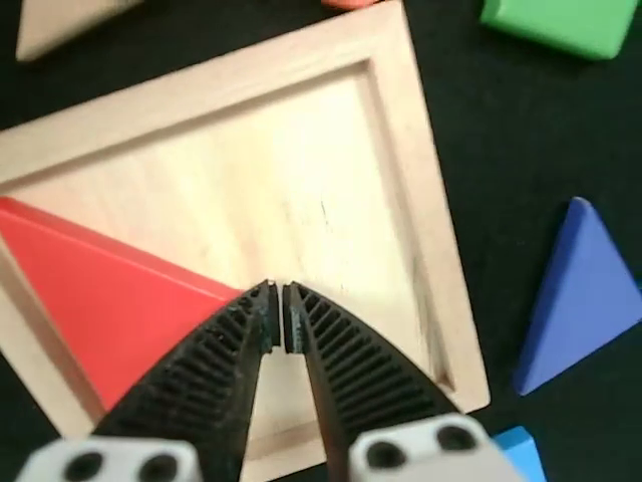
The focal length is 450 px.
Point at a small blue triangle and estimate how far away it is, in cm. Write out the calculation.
Pixel: (589, 298)
Edge pixels: (539, 292), (635, 324)
Apparent size = √((635 − 539)² + (324 − 292)²) = 101 px
True size ≈ 3.3 cm
Distance = focal length × true size ÷ apparent size = 450 × 3.3 ÷ 101 = 14.7 cm
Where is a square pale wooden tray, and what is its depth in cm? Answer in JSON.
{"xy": [277, 160], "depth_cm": 11.9}
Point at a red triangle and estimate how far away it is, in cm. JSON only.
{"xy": [121, 305], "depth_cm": 12.3}
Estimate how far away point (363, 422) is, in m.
0.084
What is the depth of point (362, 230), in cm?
13.1
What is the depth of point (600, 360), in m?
0.166
